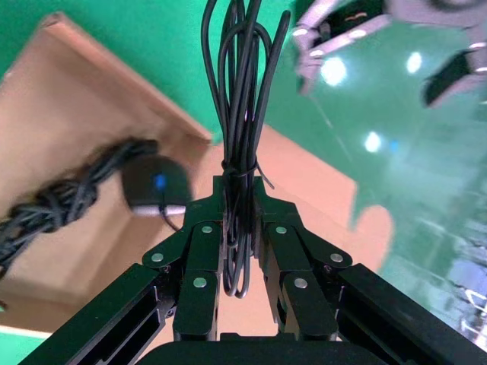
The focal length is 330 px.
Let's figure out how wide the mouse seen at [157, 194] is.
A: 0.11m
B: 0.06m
B
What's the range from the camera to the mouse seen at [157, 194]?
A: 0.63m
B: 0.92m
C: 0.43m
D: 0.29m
D
